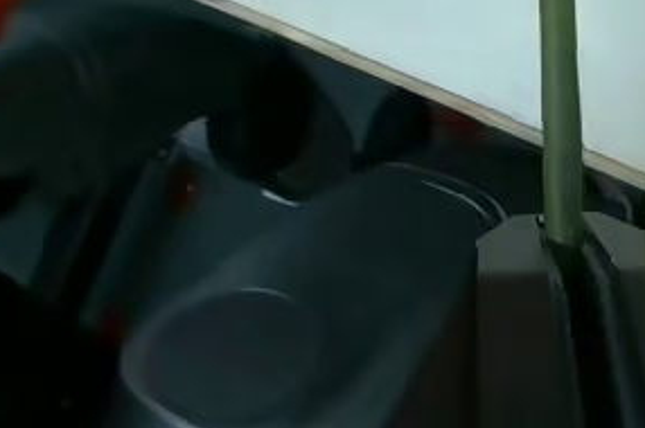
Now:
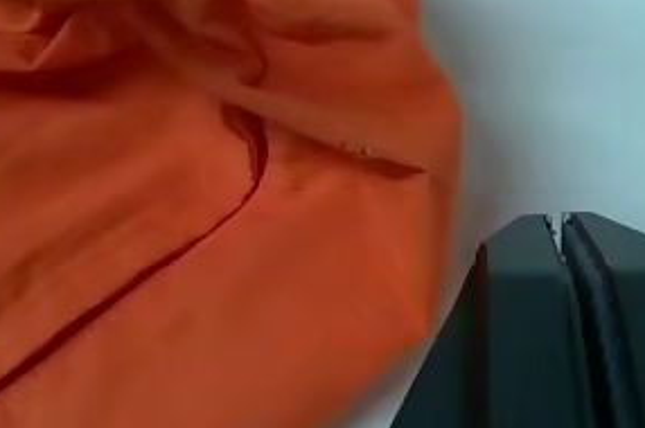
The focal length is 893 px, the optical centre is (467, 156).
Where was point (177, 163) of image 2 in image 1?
out of view
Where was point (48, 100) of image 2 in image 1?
out of view
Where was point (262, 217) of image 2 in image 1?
out of view
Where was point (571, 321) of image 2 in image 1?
on the gripper
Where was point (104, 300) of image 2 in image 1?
out of view
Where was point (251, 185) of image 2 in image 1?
out of view
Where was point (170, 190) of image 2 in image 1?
out of view
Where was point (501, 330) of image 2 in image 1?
on the gripper
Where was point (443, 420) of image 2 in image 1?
on the gripper
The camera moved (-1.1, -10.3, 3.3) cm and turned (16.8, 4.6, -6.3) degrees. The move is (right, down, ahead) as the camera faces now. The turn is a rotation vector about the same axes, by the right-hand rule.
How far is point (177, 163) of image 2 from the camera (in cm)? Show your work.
Match in image 1: out of view, so can't triangulate
Estimated depth: about 17.3 cm
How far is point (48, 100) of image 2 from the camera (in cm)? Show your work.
Match in image 1: out of view, so can't triangulate
Estimated depth: about 17.9 cm
